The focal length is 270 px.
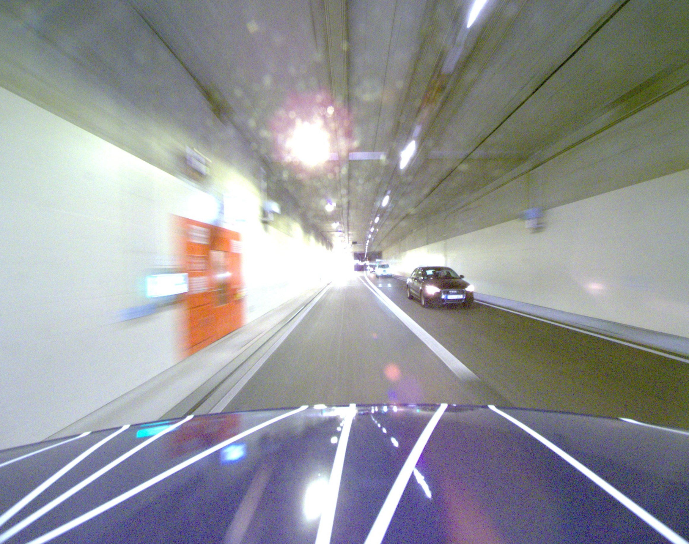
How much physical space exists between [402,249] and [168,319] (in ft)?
106

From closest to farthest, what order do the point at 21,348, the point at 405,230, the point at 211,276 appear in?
the point at 21,348, the point at 211,276, the point at 405,230

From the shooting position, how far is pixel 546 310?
7999 mm

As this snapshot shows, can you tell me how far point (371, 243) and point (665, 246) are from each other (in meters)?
40.6

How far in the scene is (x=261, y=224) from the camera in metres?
8.52

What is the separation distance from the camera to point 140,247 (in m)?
3.76

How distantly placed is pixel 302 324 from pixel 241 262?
2.49m

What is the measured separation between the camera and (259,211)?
27.8ft

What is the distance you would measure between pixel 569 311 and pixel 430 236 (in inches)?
551

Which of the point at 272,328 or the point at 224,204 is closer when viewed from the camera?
the point at 224,204

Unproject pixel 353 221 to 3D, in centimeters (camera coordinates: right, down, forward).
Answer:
(73, -388, 2086)

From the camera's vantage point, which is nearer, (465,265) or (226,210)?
(226,210)

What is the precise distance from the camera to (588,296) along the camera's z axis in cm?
664

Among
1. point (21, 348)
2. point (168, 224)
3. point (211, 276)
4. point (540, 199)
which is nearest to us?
point (21, 348)

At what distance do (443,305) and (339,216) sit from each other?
1060 centimetres

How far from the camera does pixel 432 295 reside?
940 centimetres

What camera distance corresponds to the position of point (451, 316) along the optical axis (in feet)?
26.5

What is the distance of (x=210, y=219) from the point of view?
562cm

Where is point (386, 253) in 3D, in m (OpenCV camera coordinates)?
(9.20, -3.89, 57.74)

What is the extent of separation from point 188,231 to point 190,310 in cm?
139

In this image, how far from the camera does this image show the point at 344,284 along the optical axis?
23592 millimetres

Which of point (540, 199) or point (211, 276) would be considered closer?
point (211, 276)

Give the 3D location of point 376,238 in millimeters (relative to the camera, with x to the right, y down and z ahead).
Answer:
(4374, -4474, 36050)
